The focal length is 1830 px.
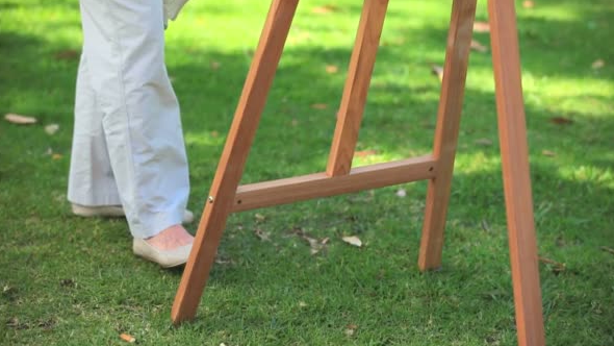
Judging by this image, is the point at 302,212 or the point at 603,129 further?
the point at 603,129

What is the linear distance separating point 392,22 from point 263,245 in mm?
5199

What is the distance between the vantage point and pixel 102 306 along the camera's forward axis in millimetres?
4879

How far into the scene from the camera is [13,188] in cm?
631

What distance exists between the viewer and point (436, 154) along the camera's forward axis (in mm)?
5066

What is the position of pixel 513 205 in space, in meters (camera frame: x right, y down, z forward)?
(0.44, 0.07, 3.90)

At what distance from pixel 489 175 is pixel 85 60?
6.28ft

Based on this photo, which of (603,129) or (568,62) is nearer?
(603,129)

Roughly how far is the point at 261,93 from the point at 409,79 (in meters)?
4.73

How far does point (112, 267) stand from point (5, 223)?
2.09ft

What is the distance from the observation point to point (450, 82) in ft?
16.0

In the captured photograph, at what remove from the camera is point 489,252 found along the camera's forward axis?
5.66 metres

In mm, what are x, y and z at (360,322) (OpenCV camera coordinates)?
(141, 394, 4828)

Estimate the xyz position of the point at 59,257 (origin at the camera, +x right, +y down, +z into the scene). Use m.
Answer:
(-0.73, 0.25, 5.39)

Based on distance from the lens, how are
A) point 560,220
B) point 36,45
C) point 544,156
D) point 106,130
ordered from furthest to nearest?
point 36,45
point 544,156
point 560,220
point 106,130

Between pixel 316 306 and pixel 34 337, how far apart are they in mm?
807

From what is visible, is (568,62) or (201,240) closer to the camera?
(201,240)

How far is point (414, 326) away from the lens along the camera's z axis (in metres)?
4.80

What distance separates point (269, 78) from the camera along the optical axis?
14.1 ft

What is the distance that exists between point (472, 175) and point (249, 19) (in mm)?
3824

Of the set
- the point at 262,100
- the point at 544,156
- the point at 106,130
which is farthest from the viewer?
the point at 544,156

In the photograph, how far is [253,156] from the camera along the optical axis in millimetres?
7094

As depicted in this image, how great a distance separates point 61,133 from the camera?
7.35 metres
